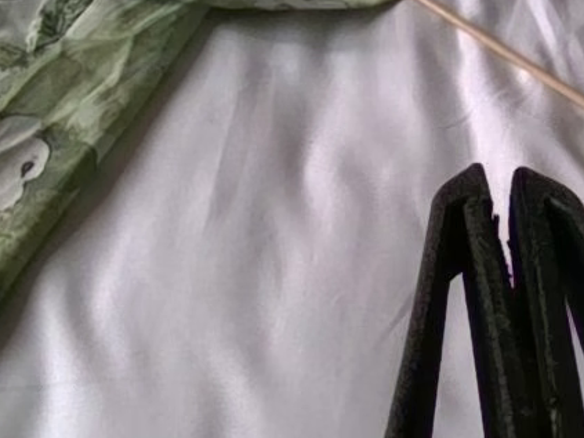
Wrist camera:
Prompt: Does the surface at x=548, y=118 sit beyond the 20 cm mark from the camera? (Y/N)
Response: Y.

Prompt: Does the surface at x=113, y=143 sit beyond the 80 cm mark from the camera? (Y/N)
Response: N.

Prompt: Does the surface at x=4, y=113 sit beyond the 30 cm mark from the camera? (Y/N)
Response: Y.

Prompt: Does the surface at x=156, y=429 sit beyond the 60 cm mark from the camera? (Y/N)
Response: N.

